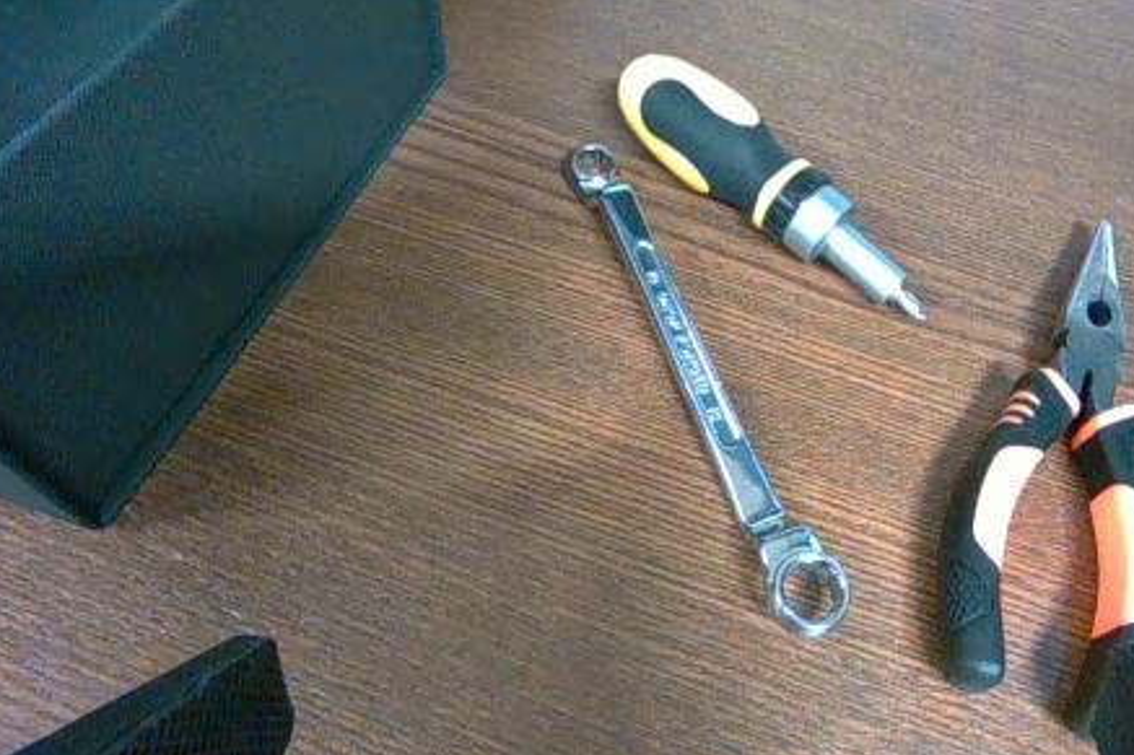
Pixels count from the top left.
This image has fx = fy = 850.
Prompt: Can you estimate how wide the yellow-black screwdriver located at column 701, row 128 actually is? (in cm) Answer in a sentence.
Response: The real width of the yellow-black screwdriver located at column 701, row 128 is roughly 2.4 cm.

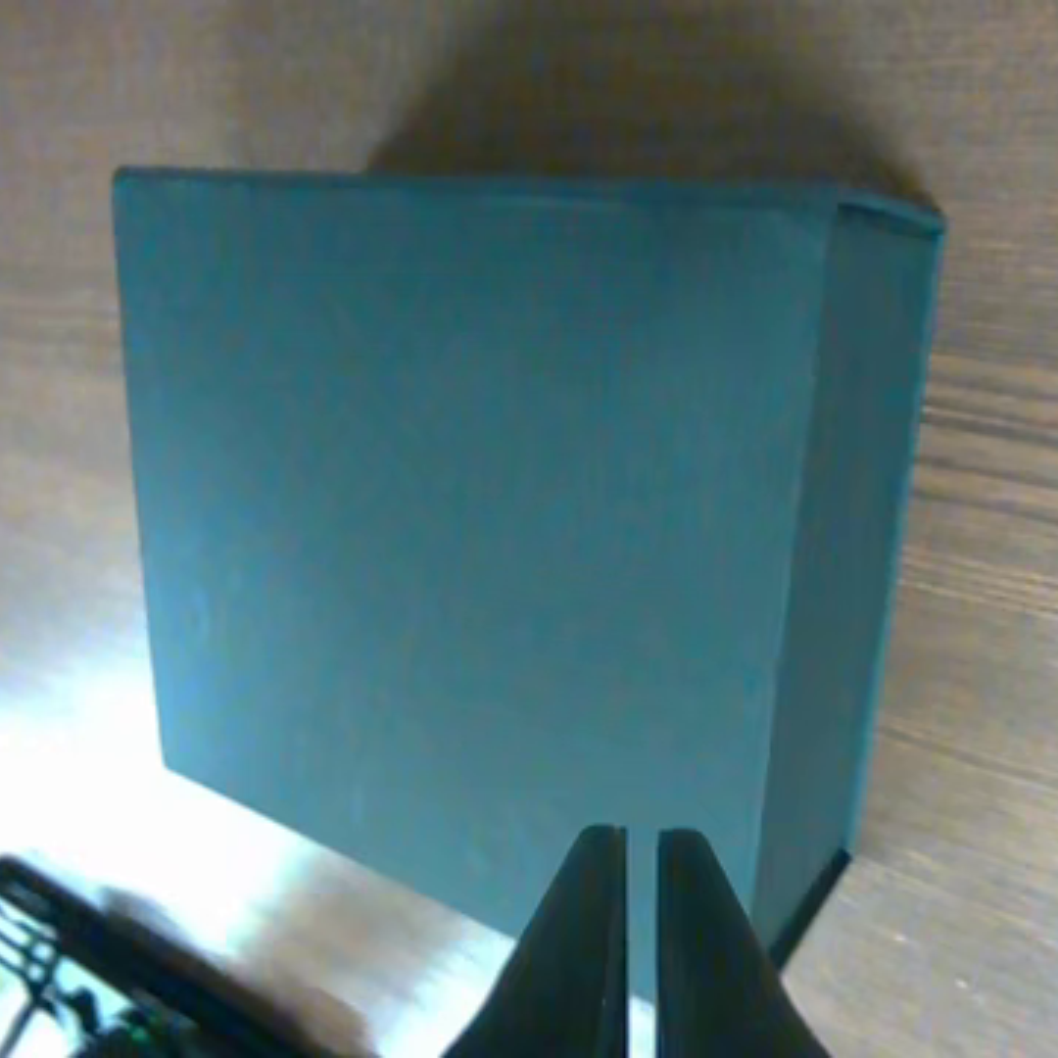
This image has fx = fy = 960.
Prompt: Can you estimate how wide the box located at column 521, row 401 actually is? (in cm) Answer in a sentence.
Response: The real width of the box located at column 521, row 401 is roughly 21.3 cm.

